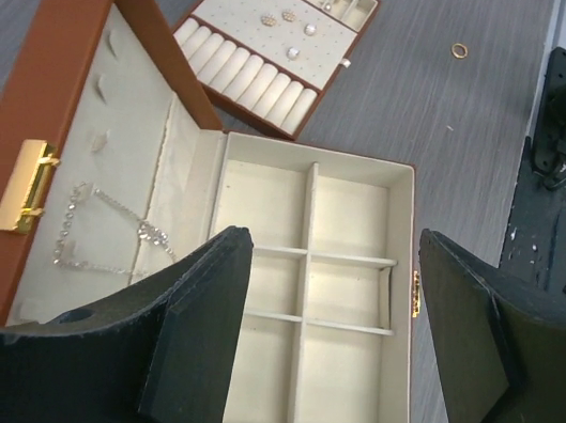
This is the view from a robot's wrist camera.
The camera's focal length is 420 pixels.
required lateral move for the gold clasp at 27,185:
left
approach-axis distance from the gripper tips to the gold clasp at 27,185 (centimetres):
1
